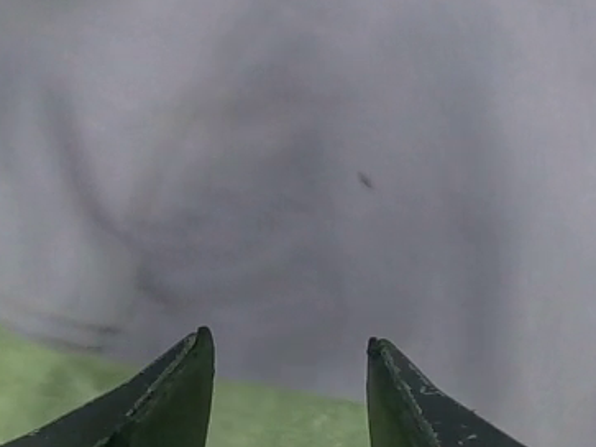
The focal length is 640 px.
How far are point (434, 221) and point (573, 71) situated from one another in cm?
5.1

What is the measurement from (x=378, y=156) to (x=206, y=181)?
0.044 metres

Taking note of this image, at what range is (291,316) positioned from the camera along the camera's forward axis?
17.5cm

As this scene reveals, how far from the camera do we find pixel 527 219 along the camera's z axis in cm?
17.3

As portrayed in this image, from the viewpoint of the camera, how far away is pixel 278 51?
0.525 feet

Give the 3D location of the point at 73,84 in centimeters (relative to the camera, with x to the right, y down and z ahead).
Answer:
(-5.4, -3.3, 15.9)

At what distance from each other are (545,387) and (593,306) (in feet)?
0.090

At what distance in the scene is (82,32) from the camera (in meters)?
0.156

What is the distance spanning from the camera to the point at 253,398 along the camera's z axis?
180mm

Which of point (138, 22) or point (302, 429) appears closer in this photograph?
point (138, 22)

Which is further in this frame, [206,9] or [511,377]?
[511,377]

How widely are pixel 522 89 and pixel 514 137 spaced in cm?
1.2

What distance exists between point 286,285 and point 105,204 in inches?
2.01

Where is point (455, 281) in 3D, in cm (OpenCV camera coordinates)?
(4.3, 1.6, 17.6)

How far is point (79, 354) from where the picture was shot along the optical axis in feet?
0.572

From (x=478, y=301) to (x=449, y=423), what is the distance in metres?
0.091

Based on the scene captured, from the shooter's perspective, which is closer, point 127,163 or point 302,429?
point 127,163

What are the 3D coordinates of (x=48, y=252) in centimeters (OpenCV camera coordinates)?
(-6.4, 0.8, 16.7)

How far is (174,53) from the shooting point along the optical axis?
15.9cm

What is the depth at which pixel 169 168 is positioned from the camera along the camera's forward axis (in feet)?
0.538

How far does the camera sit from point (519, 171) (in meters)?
0.170
